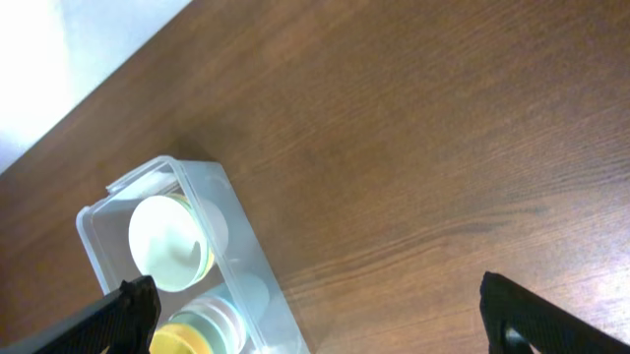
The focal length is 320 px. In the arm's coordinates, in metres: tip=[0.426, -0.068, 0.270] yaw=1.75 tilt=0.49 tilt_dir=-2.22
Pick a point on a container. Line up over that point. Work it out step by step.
Container: at (101, 219)
Going straight down, the gripper lands at: (399, 190)
Error right in the picture: about -0.376 m
Error up in the picture: about -0.049 m
Picture right, in the arm's axes = (cos(yaw), sin(yaw)) = (cos(1.75), sin(1.75)) = (-0.178, 0.984)
Picture up, in the arm's axes = (-sin(yaw), cos(yaw)) = (-0.984, -0.178)
Move = error right * picture right + error up * picture up = -0.376 * (-0.178, 0.984) + (-0.049) * (-0.984, -0.178) = (0.115, -0.361) m
Target = tip + move = (0.426, -0.068) + (0.115, -0.361) = (0.541, -0.429) m
Distance to move = sqrt(0.115^2 + (-0.361)^2) = 0.379 m
Lined up before the move (within 0.02 m)? 0.379 >= 0.02, so no
